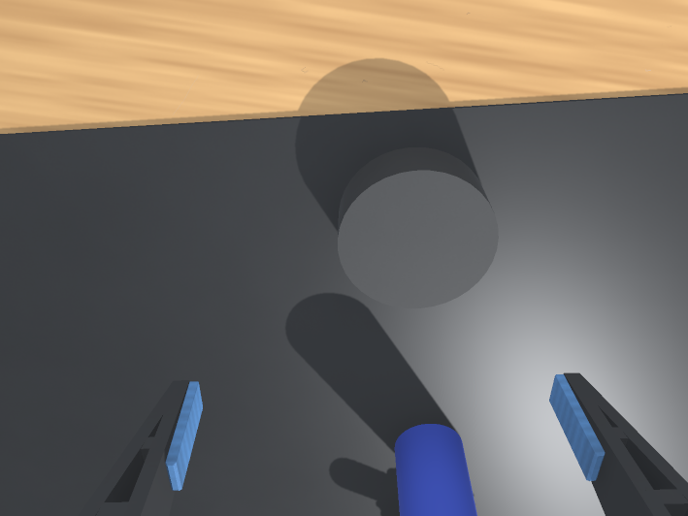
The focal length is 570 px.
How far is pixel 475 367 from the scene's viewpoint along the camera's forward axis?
0.260 metres

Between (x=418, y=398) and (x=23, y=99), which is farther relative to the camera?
(x=418, y=398)

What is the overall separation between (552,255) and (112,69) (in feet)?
0.578

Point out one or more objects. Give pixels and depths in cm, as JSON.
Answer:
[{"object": "cylinder", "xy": [433, 476], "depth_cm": 25.3}]

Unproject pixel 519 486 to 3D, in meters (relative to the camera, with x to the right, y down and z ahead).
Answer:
(0.094, 0.122, 0.304)

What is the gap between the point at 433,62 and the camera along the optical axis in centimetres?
19.0

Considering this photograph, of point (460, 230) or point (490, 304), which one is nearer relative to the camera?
point (460, 230)

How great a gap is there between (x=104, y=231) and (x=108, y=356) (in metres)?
0.066

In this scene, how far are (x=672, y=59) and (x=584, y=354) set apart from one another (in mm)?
127

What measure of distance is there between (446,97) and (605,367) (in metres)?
0.147

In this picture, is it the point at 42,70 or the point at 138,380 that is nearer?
the point at 42,70

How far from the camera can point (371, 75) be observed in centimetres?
19.3

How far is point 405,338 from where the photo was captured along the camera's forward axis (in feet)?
0.825

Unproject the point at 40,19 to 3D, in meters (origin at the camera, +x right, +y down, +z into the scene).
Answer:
(-0.098, -0.077, 0.185)

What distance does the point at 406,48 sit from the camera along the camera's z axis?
0.188 m

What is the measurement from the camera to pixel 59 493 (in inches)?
12.27

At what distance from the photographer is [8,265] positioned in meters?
0.233

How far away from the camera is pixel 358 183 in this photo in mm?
200
